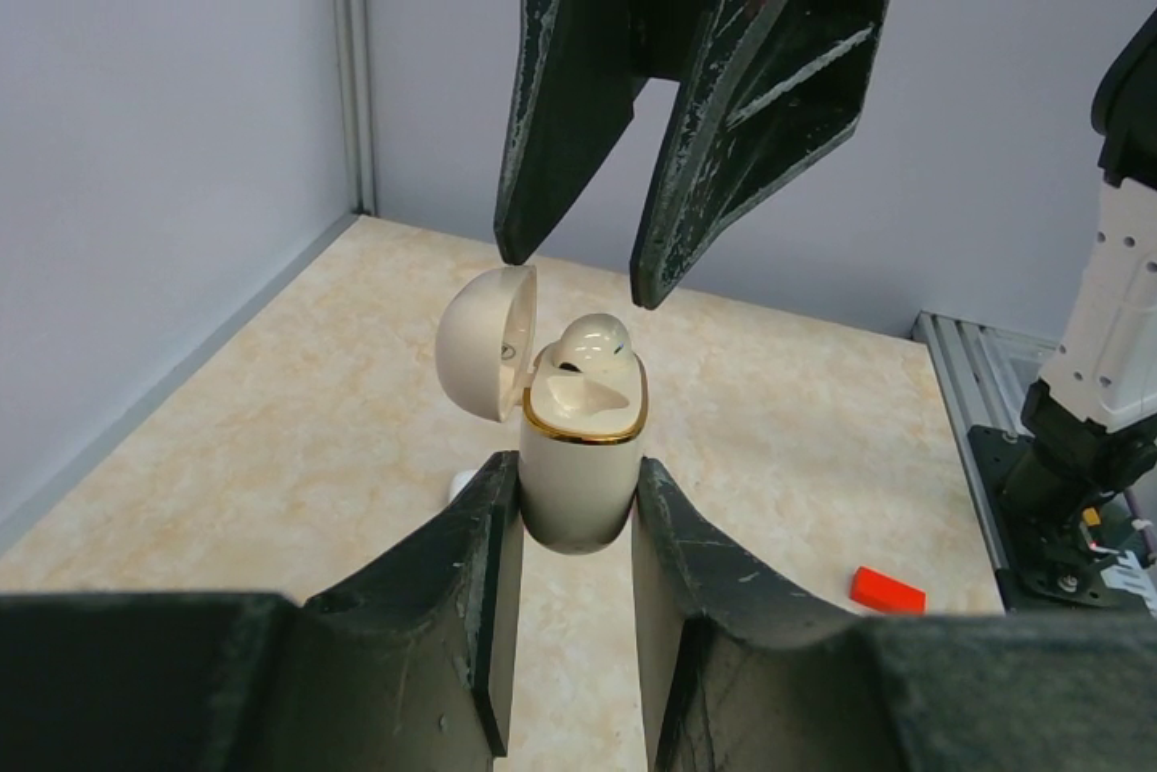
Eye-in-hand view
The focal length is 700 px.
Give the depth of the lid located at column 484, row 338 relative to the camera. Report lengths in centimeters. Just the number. 11.8
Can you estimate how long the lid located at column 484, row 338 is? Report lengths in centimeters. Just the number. 2.6
